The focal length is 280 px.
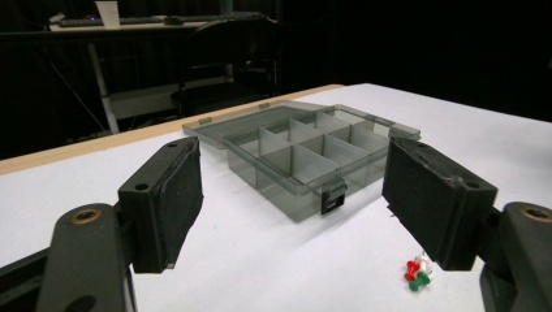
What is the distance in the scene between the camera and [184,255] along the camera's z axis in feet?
0.72

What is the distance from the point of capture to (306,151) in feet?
0.94

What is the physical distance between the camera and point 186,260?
0.21m

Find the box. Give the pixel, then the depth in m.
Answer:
(297, 164), 0.304 m

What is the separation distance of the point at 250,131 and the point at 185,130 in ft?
0.45

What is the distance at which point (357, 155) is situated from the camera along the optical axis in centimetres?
29.8

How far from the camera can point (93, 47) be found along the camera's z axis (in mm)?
1300

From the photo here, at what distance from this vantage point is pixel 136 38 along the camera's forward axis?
1003 millimetres

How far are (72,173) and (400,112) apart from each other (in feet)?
1.68

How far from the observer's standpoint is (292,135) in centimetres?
37.6

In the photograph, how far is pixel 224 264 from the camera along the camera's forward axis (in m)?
0.21

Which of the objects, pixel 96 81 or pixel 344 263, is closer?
pixel 344 263

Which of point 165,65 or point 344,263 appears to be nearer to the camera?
point 344,263

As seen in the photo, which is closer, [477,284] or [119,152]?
[477,284]

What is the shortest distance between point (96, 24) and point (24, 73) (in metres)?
0.42

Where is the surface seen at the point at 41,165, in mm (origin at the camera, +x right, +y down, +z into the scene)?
(-287, 12, 341)

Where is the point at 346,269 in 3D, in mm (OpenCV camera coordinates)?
(52, 84, 209)

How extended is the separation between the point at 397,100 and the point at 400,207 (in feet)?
1.80
